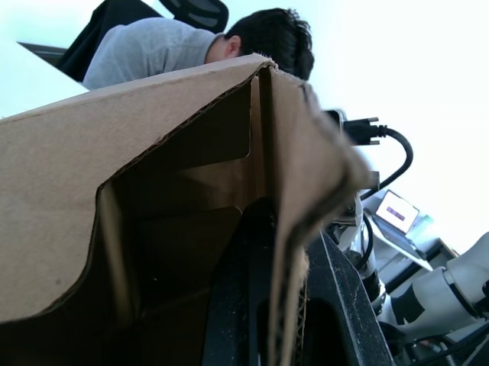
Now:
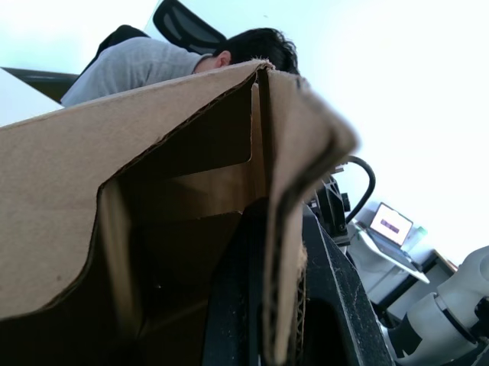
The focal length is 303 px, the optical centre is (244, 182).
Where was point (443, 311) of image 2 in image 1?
[450, 285]
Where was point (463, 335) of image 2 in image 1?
[466, 309]
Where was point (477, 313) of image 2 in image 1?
[484, 289]
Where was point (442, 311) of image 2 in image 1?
[449, 285]
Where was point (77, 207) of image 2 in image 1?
on the gripper
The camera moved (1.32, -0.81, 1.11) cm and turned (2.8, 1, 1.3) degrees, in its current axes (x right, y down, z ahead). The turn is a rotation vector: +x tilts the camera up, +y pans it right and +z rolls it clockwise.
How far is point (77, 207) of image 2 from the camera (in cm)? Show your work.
Match in image 1: it moves with the camera, so can't triangulate
Depth ≈ 5.7 cm
